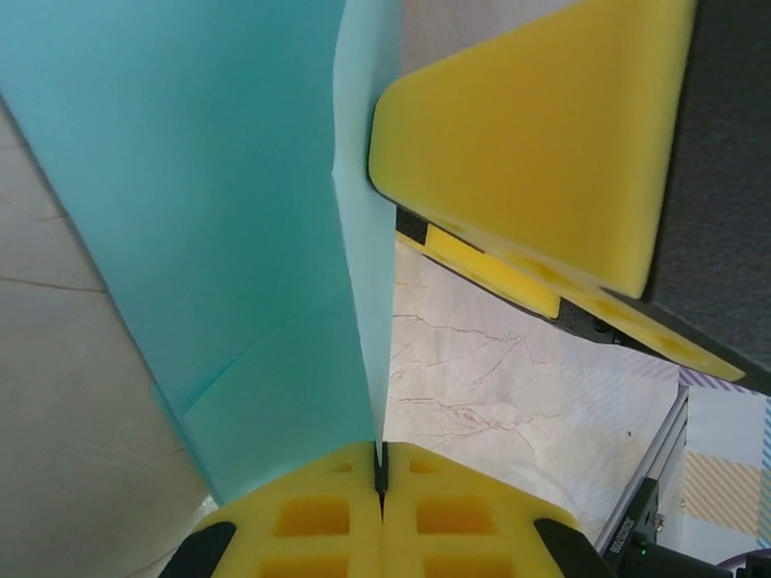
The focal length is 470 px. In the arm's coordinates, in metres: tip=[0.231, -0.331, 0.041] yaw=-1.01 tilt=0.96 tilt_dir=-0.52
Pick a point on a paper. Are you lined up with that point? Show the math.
Paper: pixel (186, 127)
Spot straight below the gripper: (298, 441)
Error right in the image ≈ -0.026 m
Error up in the image ≈ 0.065 m
Image right, in the arm's axes = (cos(yaw), sin(yaw)) = (cos(-1.01), sin(-1.01)) = (0.532, -0.847)
Image up, in the arm's axes = (-sin(yaw), cos(yaw)) = (0.847, 0.532)
Move = error right * image right + error up * image up = -0.026 * (0.532, -0.847) + 0.065 * (0.847, 0.532) = (0.041, 0.057) m
Target = tip + move = (0.231, -0.331) + (0.041, 0.057) = (0.272, -0.274) m
Length of the move = sqrt(0.041^2 + 0.057^2) = 0.070 m
Lined up (within 0.02 m)? 0.070 >= 0.02, so no
